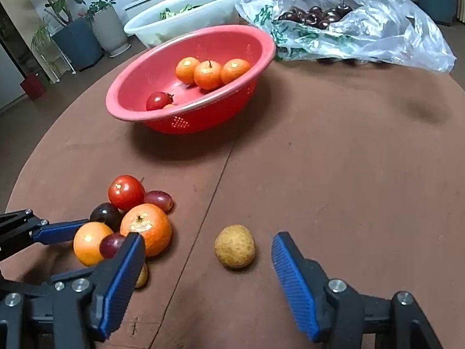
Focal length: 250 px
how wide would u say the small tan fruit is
Roughly 2.5 cm.
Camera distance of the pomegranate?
Roughly 26.5 cm.
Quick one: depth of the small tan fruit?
Roughly 14.1 cm.
